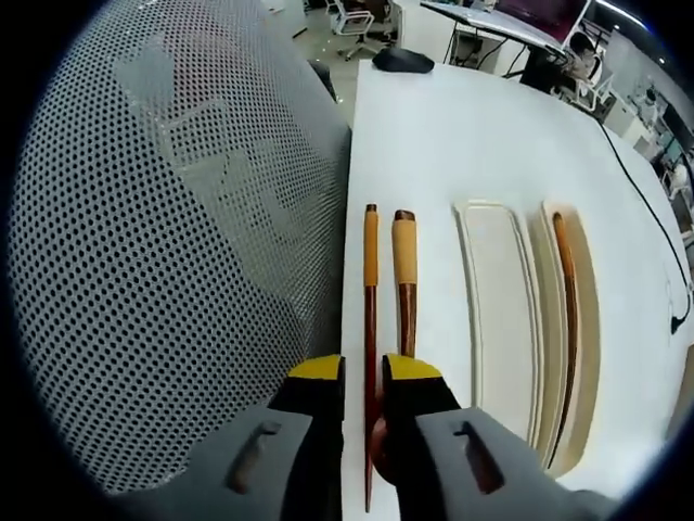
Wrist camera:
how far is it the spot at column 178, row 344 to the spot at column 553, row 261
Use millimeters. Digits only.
231
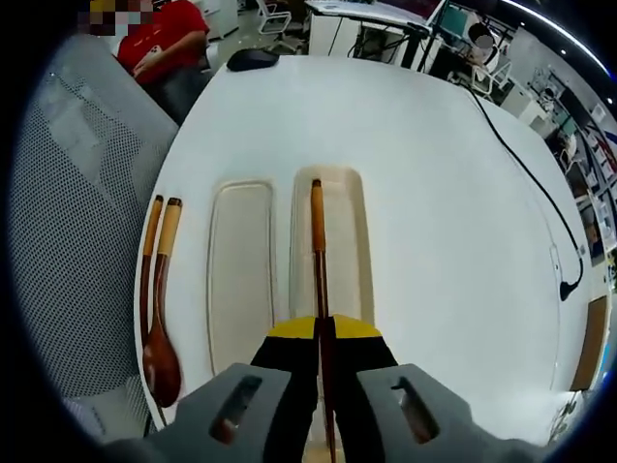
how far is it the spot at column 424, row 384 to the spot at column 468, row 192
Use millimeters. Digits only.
225
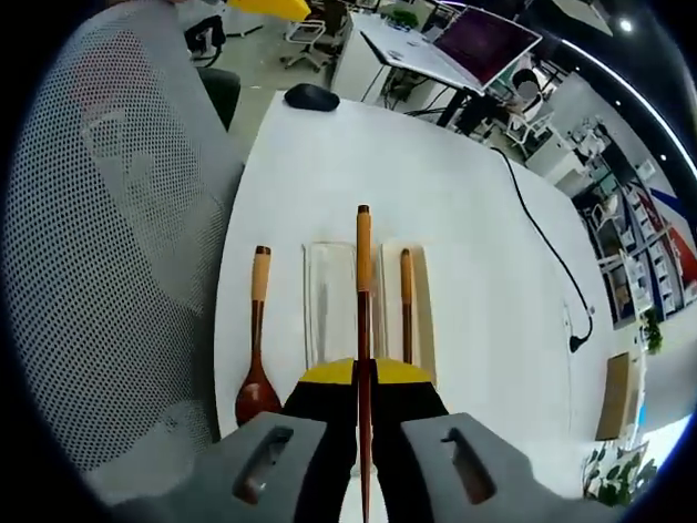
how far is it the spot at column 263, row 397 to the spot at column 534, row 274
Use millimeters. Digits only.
467
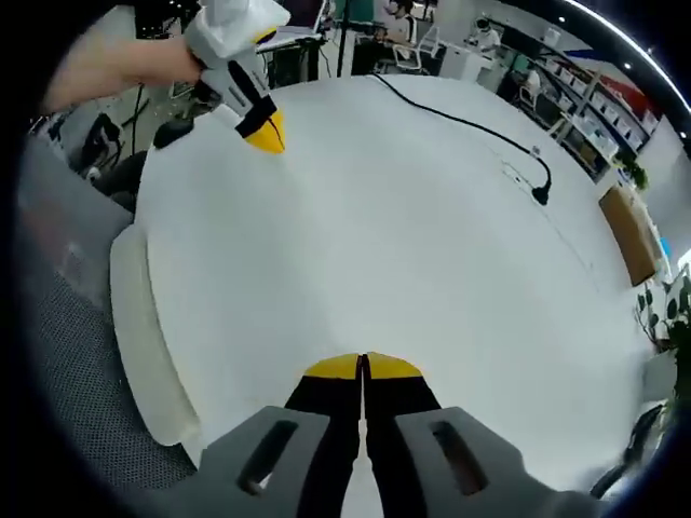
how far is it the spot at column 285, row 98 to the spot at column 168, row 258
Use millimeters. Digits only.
449
